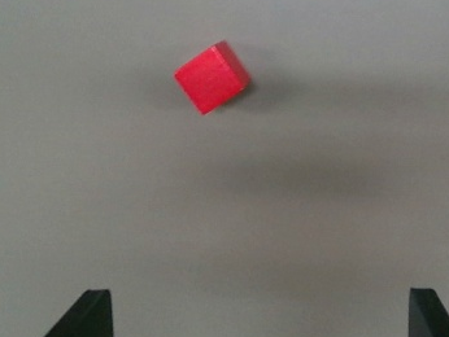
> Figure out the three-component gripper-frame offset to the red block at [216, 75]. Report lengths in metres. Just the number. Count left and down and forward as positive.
[0.061, -0.068, 0.302]
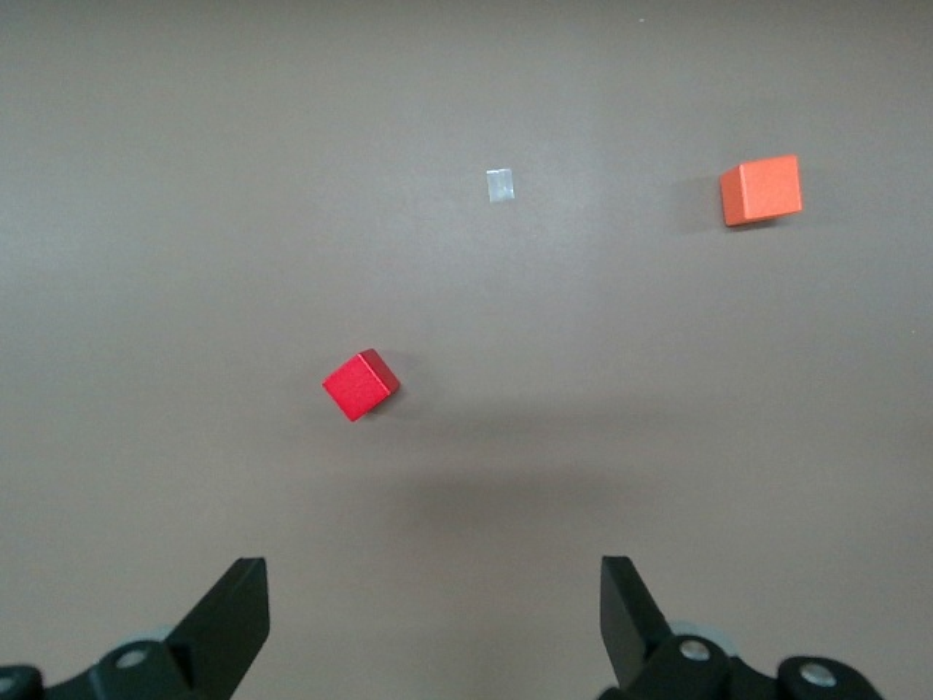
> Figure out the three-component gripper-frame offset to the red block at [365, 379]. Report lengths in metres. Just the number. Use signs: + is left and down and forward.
[0.089, -0.008, 0.366]
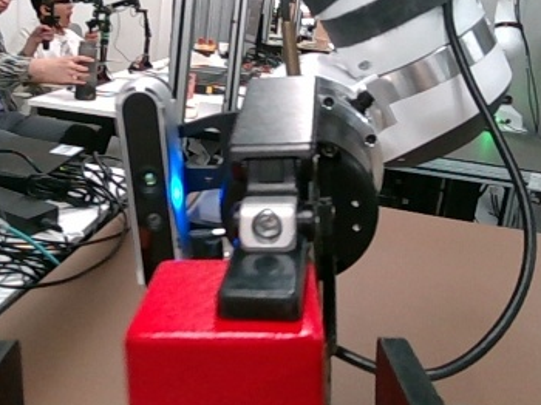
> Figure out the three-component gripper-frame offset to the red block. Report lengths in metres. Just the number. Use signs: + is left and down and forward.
[-0.008, 0.013, -0.004]
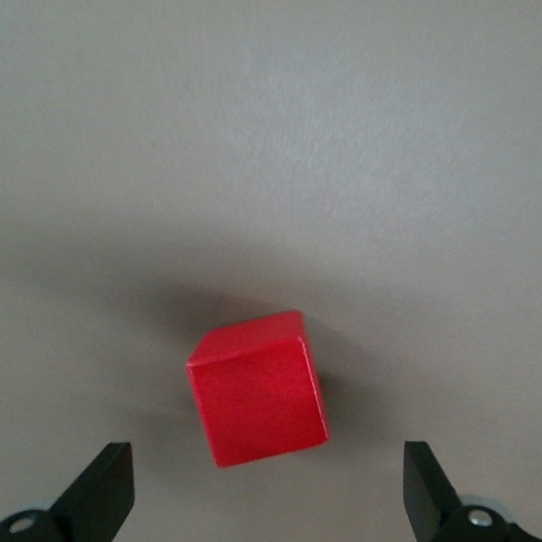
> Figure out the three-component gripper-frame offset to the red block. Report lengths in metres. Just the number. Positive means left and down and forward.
[0.007, -0.021, 0.020]
